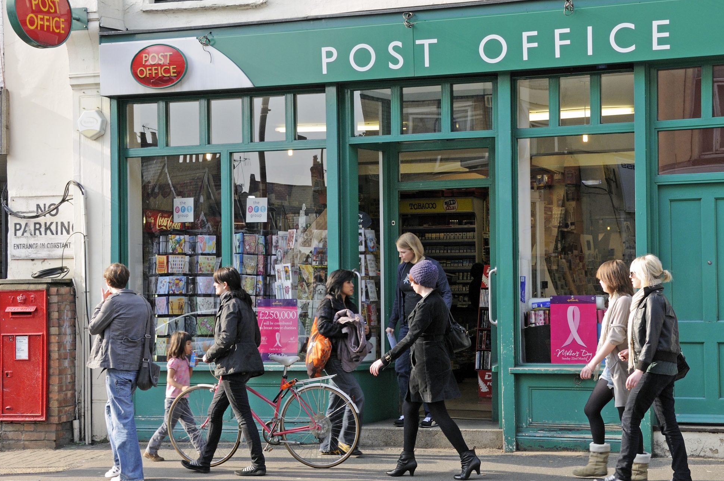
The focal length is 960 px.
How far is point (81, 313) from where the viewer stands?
1022 cm

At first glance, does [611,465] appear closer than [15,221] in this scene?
Yes

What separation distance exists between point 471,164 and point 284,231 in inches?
81.1

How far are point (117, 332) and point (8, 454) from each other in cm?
277

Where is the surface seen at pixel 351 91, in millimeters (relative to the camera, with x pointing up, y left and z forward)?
(1489, 109, 9614)

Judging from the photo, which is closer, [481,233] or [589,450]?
[589,450]

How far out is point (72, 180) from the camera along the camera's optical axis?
33.8 ft

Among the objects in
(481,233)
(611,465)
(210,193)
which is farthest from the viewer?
(481,233)

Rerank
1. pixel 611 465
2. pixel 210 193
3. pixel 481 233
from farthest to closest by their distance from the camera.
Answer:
pixel 481 233 > pixel 210 193 > pixel 611 465

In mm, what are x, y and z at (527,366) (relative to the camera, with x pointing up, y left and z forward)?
(-1178, -1542, 8987)

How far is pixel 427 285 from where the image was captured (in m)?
7.63

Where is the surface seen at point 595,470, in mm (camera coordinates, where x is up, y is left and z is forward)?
(-1805, -1833, 7532)

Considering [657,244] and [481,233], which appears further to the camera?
[481,233]

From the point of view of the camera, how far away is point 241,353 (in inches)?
318

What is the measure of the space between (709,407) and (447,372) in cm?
257

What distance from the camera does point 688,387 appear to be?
8.51m

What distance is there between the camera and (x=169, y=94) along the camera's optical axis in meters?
10.1

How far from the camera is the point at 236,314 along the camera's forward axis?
8.06 metres

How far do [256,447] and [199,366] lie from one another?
202 centimetres

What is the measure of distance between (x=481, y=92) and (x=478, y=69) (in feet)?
1.08

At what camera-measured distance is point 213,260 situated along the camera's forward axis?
10.3 meters

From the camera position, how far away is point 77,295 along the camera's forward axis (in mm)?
10245

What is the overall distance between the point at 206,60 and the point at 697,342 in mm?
5460
